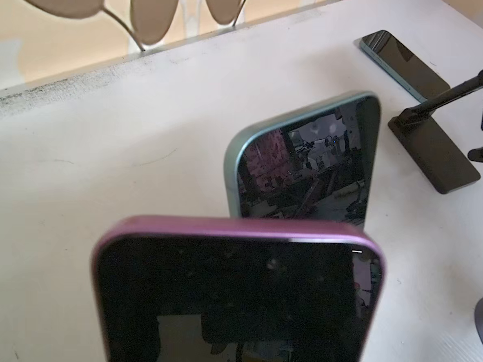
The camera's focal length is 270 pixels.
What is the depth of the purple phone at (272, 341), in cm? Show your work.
Physical size ≈ 7.2 cm
Edges: (104, 341), (364, 341)
Size in the image = 364 − 104 = 260 px
Depth = focal length × physical size ÷ size in the image = 270 × 7.2 ÷ 260 = 7.5 cm
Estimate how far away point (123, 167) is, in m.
0.273
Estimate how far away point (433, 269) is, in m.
0.278
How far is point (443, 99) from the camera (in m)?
0.328
